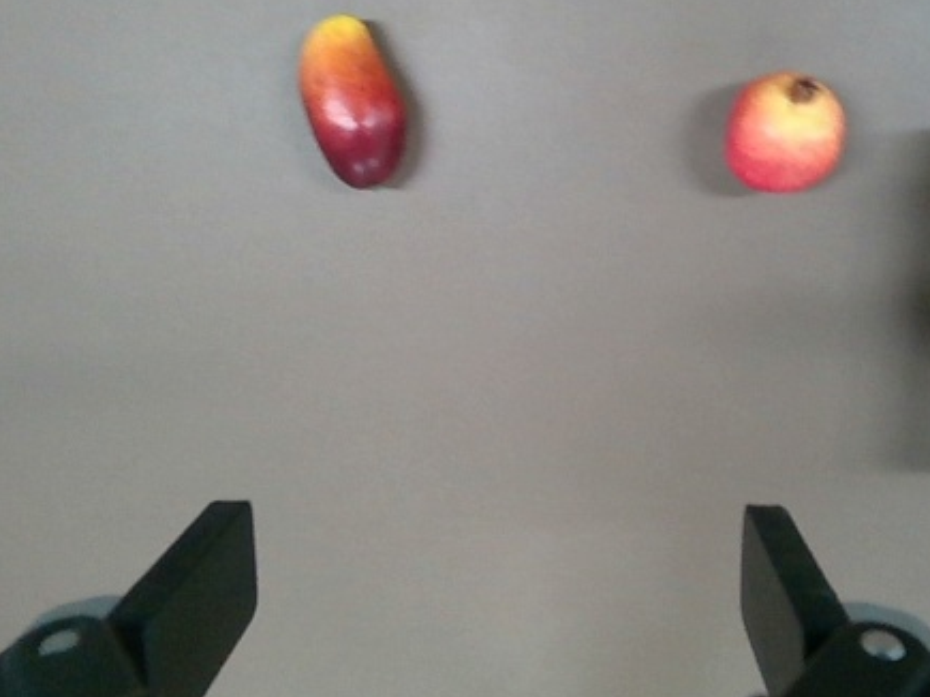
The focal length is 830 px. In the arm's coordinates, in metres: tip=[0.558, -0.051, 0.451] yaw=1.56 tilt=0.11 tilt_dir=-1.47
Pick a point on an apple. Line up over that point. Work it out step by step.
Apple: pixel (787, 120)
Where the gripper would land: (601, 257)
Gap right in the image ≈ 0.122 m
Gap up in the image ≈ 0.095 m
Image right, in the arm's axes = (cos(yaw), sin(yaw)) = (cos(1.56), sin(1.56)) = (0.011, 1.000)
Image up, in the arm's axes = (-sin(yaw), cos(yaw)) = (-1.000, 0.011)
Move = gap right × image right + gap up × image up = 0.122 × (0.011, 1.000) + 0.095 × (-1.000, 0.011) = (-0.094, 0.123) m
Goal = tip + move = (0.558, -0.051) + (-0.094, 0.123) = (0.464, 0.072) m
Distance to move = √((-0.094)² + 0.123²) = 0.155 m
Lined up before the move (within 0.02 m)? 0.155 ≥ 0.02, so no
